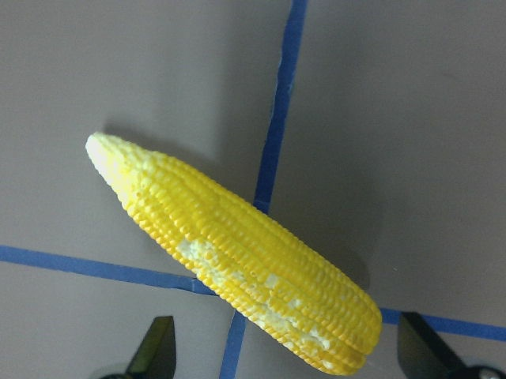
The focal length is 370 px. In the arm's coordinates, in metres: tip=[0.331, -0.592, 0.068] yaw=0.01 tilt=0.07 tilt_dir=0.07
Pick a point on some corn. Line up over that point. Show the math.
Corn: at (277, 280)
Going straight down, the gripper lands at: (277, 302)
Offset right in the image ≈ -0.001 m
Offset up in the image ≈ 0.010 m
Image right, in the arm's axes = (cos(yaw), sin(yaw)) = (cos(0.01), sin(0.01)) = (1.000, 0.010)
Image up, in the arm's axes = (-sin(yaw), cos(yaw)) = (-0.010, 1.000)
Move = offset right * image right + offset up * image up = -0.001 * (1.000, 0.010) + 0.010 * (-0.010, 1.000) = (-0.001, 0.010) m
New position = tip + move = (0.331, -0.592) + (-0.001, 0.010) = (0.330, -0.582) m
Length of the move = sqrt((-0.001)^2 + 0.010^2) = 0.010 m
Already lined up (within 0.02 m)? 0.010 < 0.02, so yes
